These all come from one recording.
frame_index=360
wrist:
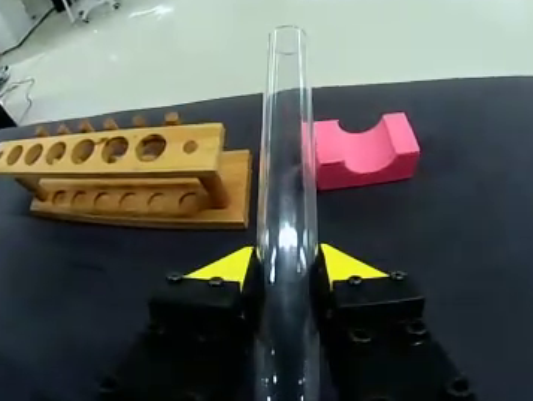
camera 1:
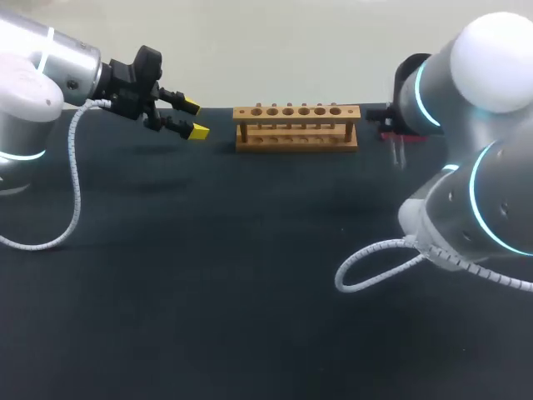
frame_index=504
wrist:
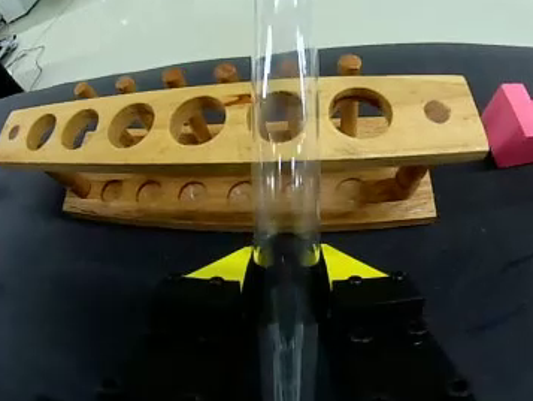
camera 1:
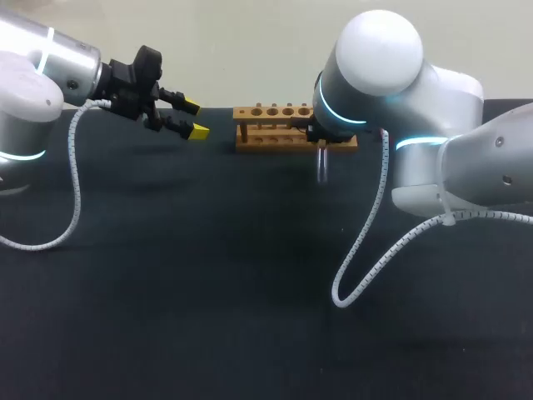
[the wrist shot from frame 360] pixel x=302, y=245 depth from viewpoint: 12.2 centimeters
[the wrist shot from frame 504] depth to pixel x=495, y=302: 13.8 centimeters
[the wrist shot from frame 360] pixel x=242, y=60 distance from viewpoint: 162.5 centimeters
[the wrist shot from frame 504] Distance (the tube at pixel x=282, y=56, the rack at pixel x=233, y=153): 3.6 centimeters
